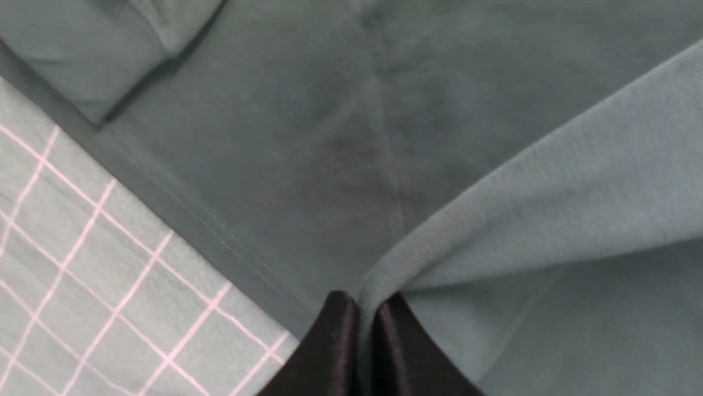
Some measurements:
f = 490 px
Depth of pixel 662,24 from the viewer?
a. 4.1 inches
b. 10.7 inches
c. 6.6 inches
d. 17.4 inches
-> c
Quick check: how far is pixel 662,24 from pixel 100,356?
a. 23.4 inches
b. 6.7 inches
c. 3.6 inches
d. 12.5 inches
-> d
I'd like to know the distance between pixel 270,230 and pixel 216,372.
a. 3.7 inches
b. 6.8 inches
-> a
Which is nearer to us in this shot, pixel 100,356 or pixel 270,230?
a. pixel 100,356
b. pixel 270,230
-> b
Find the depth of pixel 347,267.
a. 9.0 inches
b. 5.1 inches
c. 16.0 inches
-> a
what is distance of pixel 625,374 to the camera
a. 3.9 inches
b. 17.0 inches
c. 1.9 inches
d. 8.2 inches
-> d
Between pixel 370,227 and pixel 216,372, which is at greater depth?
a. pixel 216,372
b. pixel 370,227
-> a
